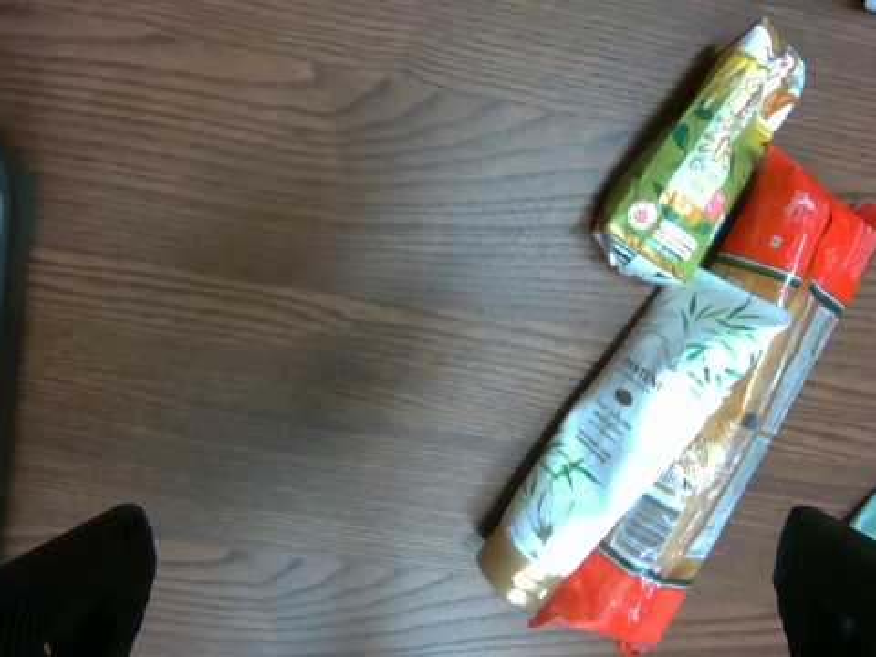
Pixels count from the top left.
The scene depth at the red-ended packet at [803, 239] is 31 centimeters.
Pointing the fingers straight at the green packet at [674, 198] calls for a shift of 11 centimeters to the right and 0 centimeters up.
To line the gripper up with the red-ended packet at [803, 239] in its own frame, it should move 18 centimeters to the right and 2 centimeters down.
